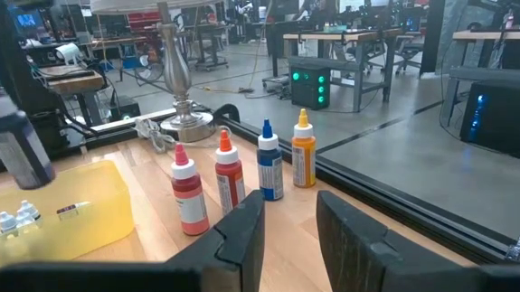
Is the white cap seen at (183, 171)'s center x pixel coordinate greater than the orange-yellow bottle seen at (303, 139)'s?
no
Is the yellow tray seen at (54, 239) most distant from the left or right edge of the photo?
right
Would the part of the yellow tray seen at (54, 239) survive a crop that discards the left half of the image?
no
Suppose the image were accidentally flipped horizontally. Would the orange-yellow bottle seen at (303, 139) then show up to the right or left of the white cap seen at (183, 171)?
left
